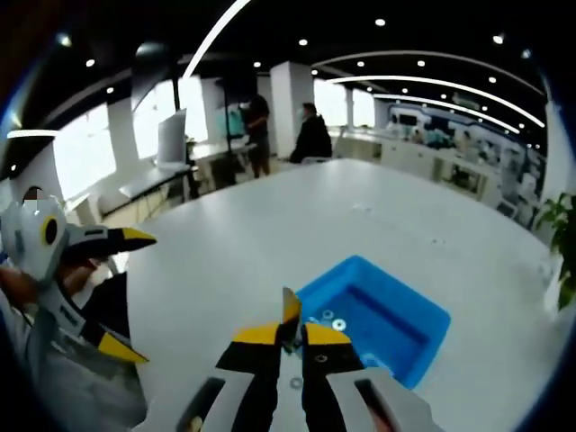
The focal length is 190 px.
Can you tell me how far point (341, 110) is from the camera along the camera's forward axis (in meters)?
4.564

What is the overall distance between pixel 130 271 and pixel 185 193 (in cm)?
148.1

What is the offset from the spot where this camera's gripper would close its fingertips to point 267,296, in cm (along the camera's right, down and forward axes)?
(-3.9, 4.2, 15.2)

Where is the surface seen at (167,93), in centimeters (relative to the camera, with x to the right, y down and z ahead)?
(-247.9, -274.2, 250.0)

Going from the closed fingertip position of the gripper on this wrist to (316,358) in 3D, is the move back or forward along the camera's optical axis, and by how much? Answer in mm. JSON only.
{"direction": "back", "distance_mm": 61}

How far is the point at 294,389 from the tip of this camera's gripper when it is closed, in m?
0.120

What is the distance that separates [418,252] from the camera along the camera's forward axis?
13.04 inches

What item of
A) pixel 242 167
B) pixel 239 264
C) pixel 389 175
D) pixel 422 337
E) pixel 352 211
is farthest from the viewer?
pixel 242 167

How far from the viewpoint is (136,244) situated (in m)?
0.175

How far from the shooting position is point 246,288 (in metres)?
0.293

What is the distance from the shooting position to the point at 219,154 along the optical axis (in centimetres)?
175.2

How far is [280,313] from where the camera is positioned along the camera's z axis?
0.820ft

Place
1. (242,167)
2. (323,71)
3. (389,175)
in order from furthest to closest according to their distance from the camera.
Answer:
(323,71) > (242,167) > (389,175)

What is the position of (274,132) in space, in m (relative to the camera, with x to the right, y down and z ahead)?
(-0.380, -2.203, 3.971)

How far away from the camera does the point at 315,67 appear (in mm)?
3020

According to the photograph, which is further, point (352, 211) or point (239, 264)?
point (352, 211)

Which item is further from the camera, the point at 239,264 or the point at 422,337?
the point at 239,264

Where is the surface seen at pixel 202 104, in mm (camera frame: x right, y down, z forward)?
(-1928, -2700, 3176)

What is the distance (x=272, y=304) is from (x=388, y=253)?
24.2 centimetres

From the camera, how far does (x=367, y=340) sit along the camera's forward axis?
197mm

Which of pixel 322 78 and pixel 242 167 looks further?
pixel 322 78

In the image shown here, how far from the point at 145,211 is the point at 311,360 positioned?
344.5 centimetres

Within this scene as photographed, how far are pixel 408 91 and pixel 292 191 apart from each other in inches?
232.79

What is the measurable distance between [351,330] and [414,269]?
0.180 m

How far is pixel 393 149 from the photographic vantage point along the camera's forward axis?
2.129m

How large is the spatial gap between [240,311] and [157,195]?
3821 millimetres

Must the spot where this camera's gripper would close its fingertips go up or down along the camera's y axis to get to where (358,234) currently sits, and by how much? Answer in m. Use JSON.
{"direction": "up", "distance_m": 0.049}
